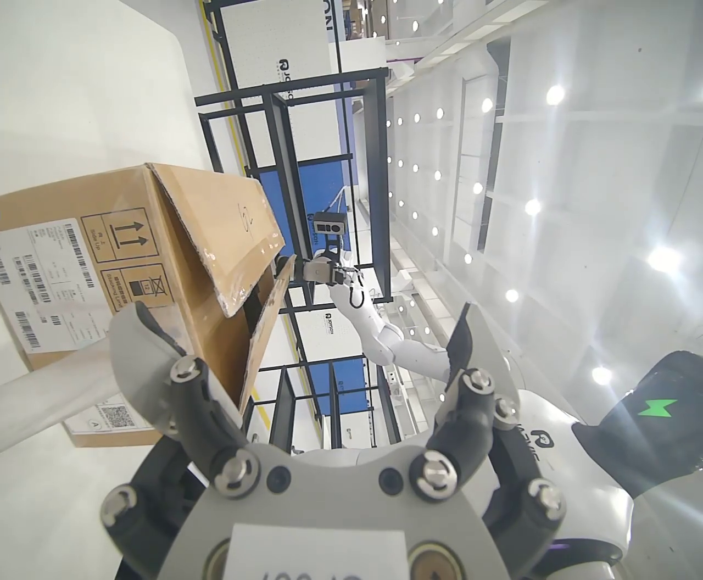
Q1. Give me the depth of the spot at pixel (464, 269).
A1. It's roughly 568.8 cm from the lens.

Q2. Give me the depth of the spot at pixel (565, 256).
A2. It's roughly 393.9 cm from the lens.

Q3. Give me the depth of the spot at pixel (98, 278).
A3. It's roughly 18.2 cm from the lens.

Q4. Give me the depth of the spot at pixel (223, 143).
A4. It's roughly 235.0 cm from the lens.

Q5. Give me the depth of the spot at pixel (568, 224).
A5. It's roughly 379.8 cm from the lens.

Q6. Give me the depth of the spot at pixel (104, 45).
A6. It's roughly 30.6 cm from the lens.

